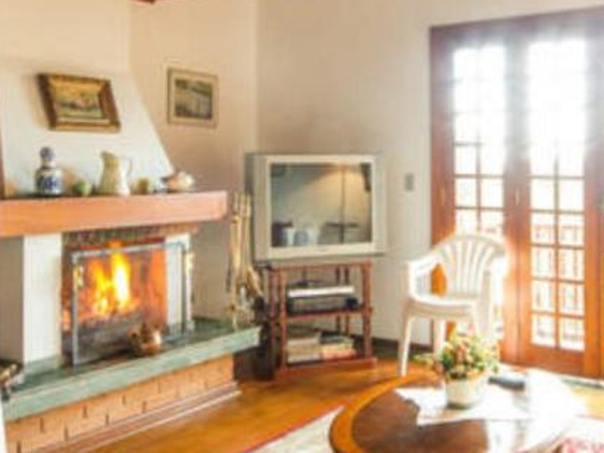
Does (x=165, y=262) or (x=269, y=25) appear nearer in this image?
(x=165, y=262)

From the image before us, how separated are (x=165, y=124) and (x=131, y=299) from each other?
1506 millimetres

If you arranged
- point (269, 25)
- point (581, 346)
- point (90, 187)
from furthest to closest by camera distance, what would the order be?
point (269, 25), point (581, 346), point (90, 187)

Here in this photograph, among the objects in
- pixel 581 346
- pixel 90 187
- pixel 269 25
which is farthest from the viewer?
pixel 269 25

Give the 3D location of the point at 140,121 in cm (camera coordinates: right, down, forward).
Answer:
(-90, -60, 420)

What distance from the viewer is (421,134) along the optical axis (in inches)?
195

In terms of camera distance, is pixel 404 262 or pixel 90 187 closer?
pixel 90 187

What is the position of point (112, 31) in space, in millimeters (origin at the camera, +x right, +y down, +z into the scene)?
(-1056, -1099, 4131)

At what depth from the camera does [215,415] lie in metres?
4.09

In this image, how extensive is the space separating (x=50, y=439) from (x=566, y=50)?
3492 millimetres

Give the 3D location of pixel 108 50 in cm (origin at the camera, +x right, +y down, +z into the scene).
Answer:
(-108, -99, 412)

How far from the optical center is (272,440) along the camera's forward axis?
12.1ft

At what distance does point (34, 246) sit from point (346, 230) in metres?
2.05

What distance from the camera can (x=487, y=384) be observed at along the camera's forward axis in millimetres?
2850

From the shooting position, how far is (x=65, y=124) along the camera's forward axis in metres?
3.82

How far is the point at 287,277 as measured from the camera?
16.7 ft

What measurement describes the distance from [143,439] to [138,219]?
3.46 ft

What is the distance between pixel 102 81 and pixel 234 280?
1.42m

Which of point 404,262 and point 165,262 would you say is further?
point 404,262

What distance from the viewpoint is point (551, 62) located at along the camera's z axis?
4.43 meters

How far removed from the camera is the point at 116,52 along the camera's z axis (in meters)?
4.17

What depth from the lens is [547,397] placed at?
8.95 feet

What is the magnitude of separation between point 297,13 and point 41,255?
9.22 feet
